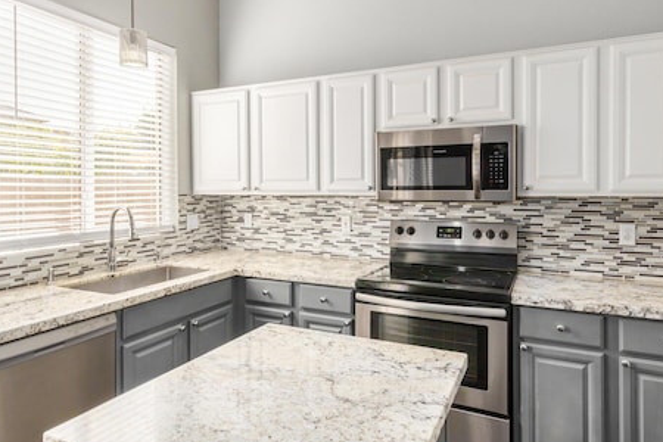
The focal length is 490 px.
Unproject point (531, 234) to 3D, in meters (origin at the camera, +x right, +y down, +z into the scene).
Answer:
(1.18, 0.08, 2.96)

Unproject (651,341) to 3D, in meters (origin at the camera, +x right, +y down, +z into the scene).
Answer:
(1.38, 0.51, 2.20)

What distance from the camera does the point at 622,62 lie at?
2.40 metres

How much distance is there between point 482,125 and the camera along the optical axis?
266 cm

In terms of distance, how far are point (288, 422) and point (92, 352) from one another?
4.82 ft

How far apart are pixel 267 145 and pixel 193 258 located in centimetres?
98

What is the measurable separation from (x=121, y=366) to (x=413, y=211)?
6.34 feet

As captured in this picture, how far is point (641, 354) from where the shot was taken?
2.22 meters

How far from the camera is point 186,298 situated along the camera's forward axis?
8.94 ft

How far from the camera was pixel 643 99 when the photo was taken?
2381mm

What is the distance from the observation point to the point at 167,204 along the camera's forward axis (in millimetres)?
3504

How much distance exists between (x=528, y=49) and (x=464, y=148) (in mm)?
648

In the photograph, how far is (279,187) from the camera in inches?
130

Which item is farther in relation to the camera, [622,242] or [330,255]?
[330,255]

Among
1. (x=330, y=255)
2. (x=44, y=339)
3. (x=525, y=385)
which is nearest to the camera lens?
(x=44, y=339)

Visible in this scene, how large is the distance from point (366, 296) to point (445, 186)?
0.76m

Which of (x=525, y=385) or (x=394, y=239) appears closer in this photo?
(x=525, y=385)

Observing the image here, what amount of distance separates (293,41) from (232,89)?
61 cm

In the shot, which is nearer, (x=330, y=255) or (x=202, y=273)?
(x=202, y=273)

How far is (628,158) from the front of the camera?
7.98ft

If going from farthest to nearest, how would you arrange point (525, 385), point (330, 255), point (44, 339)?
point (330, 255) → point (525, 385) → point (44, 339)

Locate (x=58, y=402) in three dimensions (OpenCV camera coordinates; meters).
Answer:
(-1.13, 0.74, 2.04)

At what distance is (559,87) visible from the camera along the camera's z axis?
8.27ft
